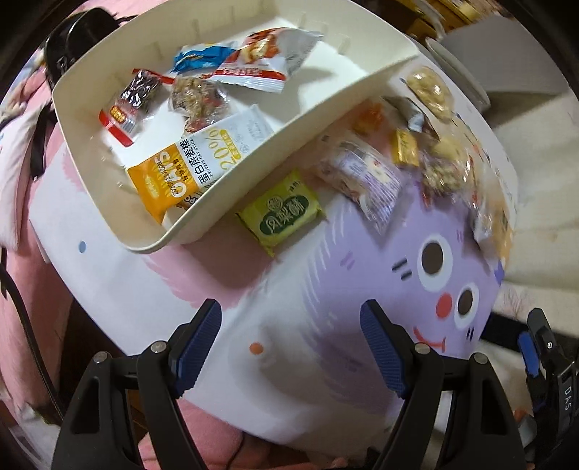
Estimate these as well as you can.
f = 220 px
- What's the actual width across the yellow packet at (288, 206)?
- 4.0 centimetres
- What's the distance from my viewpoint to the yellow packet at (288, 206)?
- 17.7 centimetres
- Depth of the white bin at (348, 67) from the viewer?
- 21.3 centimetres
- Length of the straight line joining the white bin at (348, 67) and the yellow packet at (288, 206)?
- 21.6 centimetres
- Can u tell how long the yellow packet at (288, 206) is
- 5.9 centimetres
